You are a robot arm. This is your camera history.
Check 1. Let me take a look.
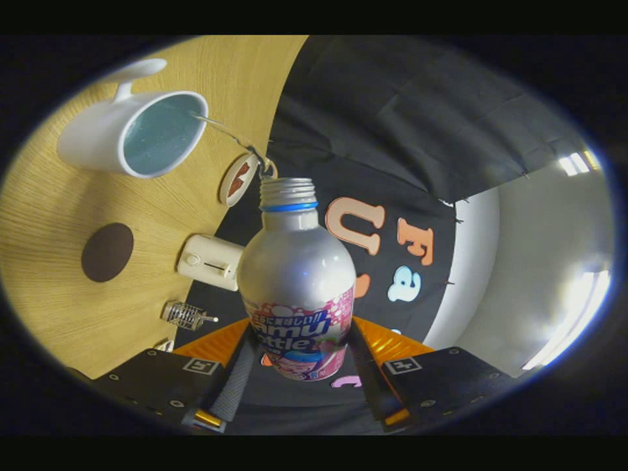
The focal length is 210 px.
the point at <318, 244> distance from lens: 4.0 in.
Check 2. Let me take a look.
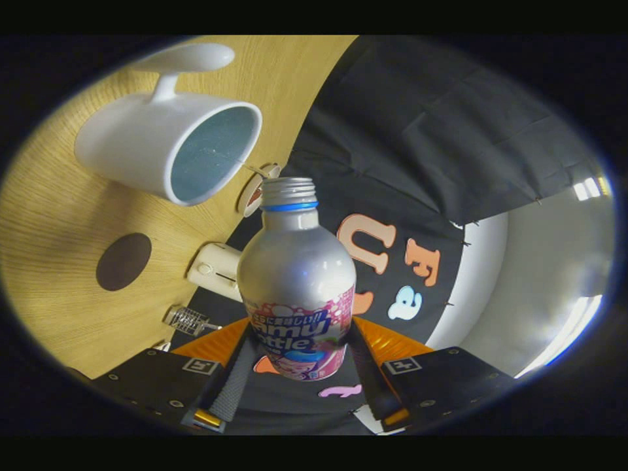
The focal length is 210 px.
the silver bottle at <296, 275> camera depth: 3.6 in.
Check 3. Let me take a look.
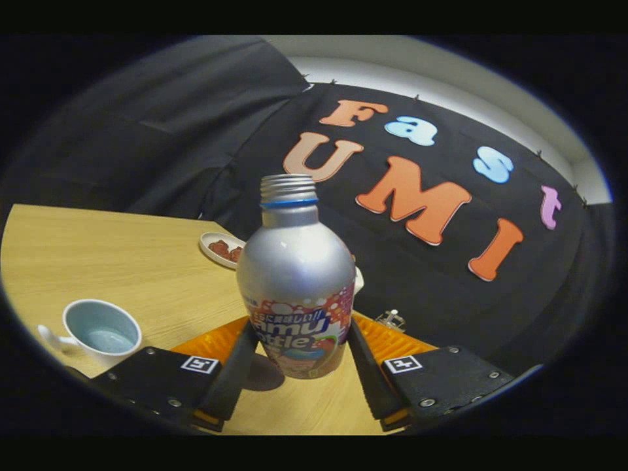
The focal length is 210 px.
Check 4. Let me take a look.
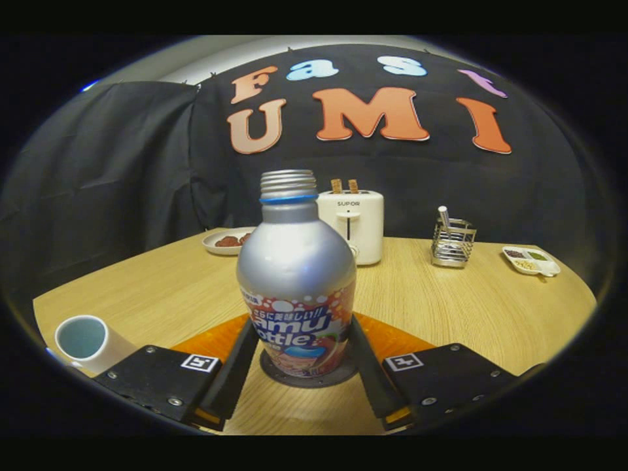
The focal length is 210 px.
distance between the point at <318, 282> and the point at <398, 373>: 2.4 in.
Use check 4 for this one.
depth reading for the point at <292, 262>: 3.6 in.
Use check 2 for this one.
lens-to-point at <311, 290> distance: 3.6 in.
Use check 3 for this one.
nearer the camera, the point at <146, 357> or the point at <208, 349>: The point at <146, 357>.
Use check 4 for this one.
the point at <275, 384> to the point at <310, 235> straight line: 6.4 in.
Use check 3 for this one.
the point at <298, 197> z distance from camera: 3.9 in.
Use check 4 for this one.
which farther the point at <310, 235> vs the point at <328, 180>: The point at <328, 180>.
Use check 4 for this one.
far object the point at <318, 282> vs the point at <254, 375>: The point at <254, 375>.
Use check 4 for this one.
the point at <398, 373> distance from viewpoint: 2.4 in.
